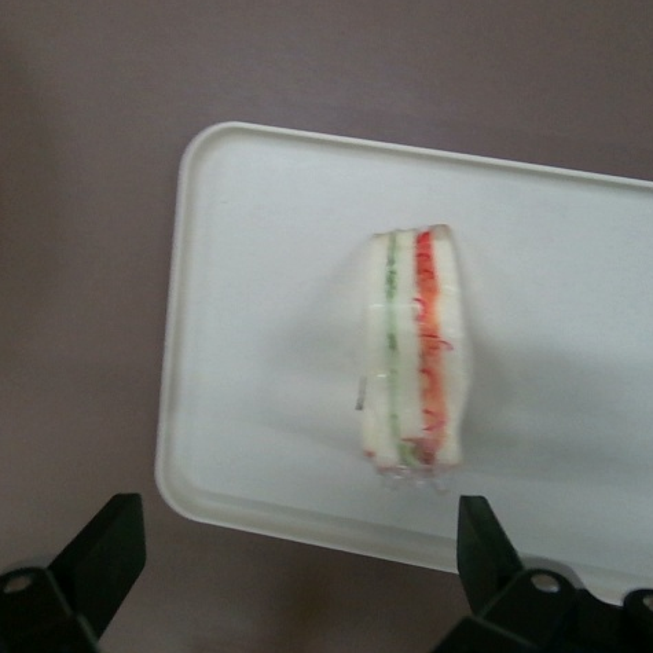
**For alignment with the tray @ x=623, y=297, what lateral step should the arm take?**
182 mm right

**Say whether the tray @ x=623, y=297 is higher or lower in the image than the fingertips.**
higher

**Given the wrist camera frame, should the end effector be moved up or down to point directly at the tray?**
up

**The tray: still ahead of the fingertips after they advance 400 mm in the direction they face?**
no

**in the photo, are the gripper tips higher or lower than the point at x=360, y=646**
higher

